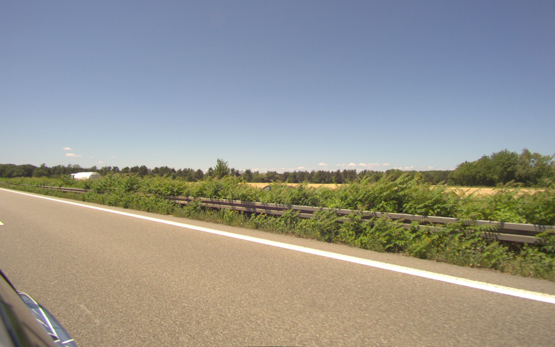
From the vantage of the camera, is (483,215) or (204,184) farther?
(204,184)

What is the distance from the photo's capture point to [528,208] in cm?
488

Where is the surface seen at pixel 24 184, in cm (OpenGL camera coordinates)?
(-2996, -140, -3478)

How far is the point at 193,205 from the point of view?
399 inches

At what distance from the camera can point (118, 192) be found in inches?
585

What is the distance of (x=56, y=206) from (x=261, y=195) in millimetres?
12514

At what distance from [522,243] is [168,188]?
36.9ft

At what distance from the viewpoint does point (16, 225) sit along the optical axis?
8.99 m

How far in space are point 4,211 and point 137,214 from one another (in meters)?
6.91

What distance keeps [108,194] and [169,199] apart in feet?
22.5

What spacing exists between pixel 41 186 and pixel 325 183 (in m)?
32.2

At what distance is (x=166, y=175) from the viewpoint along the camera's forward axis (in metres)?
14.1

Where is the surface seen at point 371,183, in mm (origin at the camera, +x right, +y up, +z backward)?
(2339, -259, -6833)

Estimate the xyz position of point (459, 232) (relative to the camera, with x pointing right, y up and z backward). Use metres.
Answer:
(3.28, -1.03, -5.08)

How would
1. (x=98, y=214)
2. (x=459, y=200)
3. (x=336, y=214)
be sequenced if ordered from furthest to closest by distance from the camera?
(x=98, y=214)
(x=336, y=214)
(x=459, y=200)

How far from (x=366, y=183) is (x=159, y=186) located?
925 cm

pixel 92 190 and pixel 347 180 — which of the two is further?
pixel 92 190

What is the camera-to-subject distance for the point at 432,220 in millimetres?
5444

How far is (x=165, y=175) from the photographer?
578 inches

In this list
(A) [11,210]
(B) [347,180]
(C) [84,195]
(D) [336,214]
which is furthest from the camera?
(C) [84,195]

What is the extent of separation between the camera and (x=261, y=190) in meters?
9.59

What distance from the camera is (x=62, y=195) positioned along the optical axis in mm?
21955

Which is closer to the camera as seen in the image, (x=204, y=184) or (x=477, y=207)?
(x=477, y=207)
